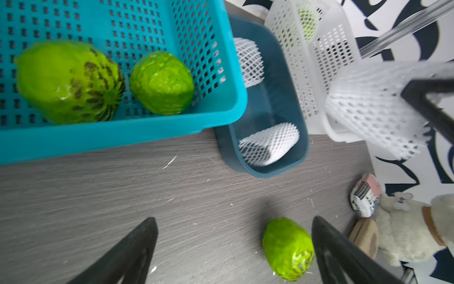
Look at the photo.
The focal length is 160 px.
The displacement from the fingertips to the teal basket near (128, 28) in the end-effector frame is 149 millimeters left, 116 millimeters up and 209 millimeters forward.
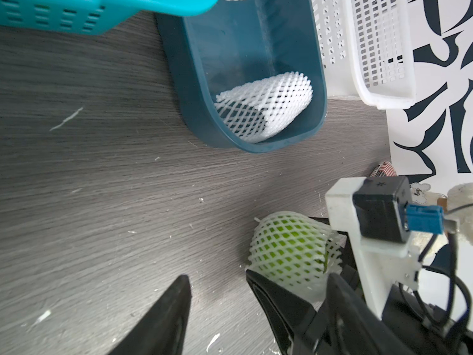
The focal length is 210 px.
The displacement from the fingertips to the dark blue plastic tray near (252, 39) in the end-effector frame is 2 millimeters left, 101 millimeters up and 226 millimeters forward.
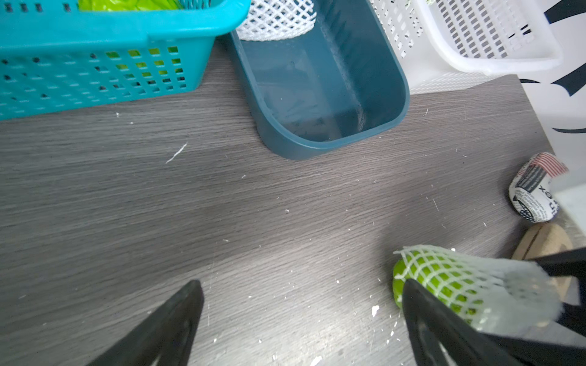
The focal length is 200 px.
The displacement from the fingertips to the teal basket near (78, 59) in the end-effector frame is 124 millimeters left, 91 millimeters up and 69 millimeters forward.
